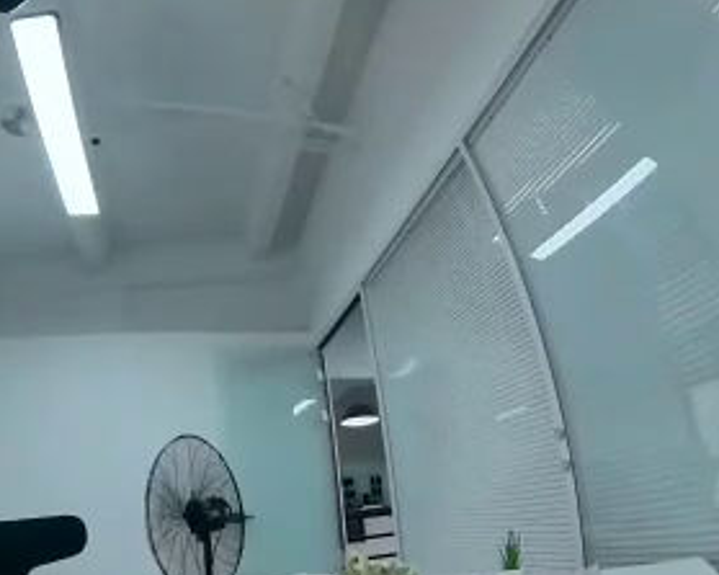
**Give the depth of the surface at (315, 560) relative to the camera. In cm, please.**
239.2

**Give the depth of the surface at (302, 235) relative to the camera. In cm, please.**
383.2

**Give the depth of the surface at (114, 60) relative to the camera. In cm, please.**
201.7

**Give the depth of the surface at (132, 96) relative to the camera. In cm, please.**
224.6

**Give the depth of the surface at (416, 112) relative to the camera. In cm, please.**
214.0

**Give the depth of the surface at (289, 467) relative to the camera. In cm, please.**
268.4

